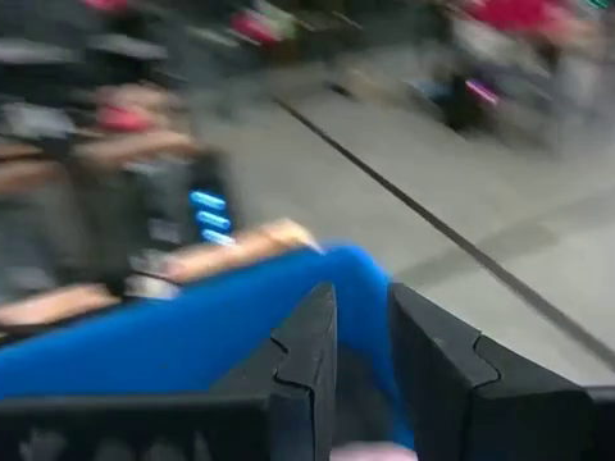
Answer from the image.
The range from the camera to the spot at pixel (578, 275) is 1.948 meters.
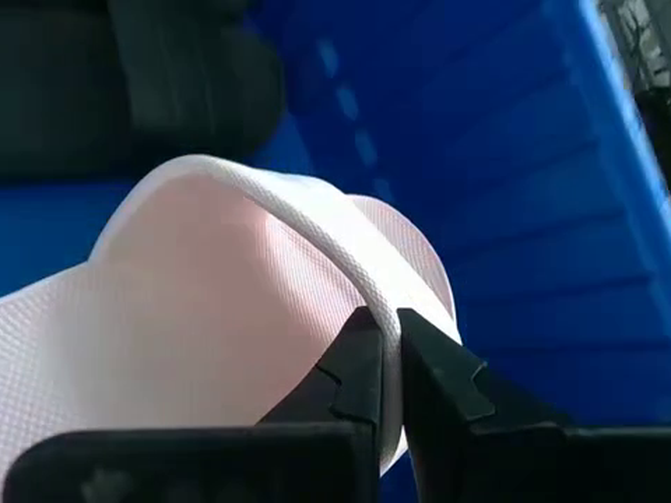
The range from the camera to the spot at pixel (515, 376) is 0.250 meters.
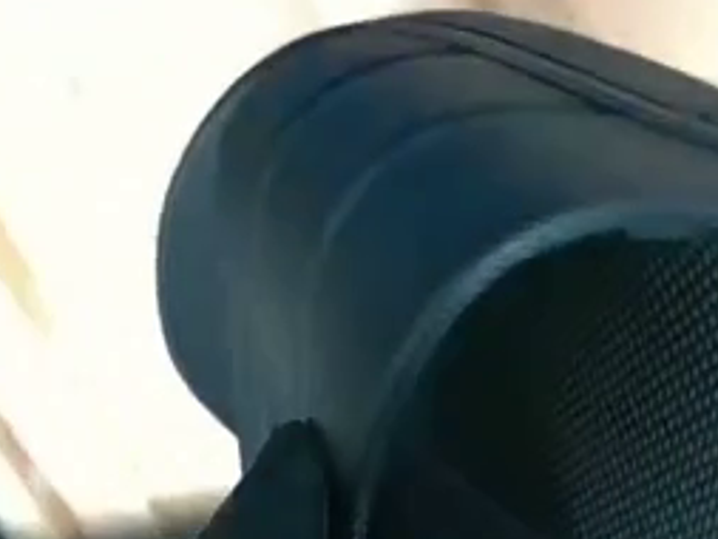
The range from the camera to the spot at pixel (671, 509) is 0.142 meters.
